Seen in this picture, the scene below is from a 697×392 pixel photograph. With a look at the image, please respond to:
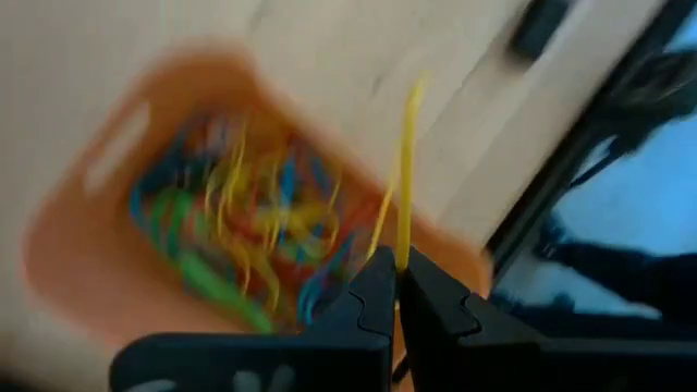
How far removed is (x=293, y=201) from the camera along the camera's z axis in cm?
21.6

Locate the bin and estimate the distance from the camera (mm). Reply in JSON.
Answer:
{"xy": [75, 261], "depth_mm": 171}

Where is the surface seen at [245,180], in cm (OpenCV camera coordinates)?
(-6.3, -1.2, 21.1)

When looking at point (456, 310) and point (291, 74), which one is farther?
point (291, 74)

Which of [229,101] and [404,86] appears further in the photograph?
[404,86]

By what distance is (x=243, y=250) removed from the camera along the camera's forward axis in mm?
217

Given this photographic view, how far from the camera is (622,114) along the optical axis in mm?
263

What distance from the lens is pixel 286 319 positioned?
0.234 meters

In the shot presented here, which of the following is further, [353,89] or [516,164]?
[516,164]

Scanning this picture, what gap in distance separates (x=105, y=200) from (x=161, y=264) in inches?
2.10

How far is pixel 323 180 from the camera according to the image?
8.85 inches

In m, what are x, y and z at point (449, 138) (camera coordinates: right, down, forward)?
(0.073, -0.046, 0.264)

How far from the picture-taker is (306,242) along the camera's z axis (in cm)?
22.1

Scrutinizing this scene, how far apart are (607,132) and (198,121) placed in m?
0.302

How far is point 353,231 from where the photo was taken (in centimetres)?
23.8

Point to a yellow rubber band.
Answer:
[406,173]

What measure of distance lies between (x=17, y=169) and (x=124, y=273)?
100 millimetres

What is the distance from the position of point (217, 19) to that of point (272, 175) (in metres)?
0.109

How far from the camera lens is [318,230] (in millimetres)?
224
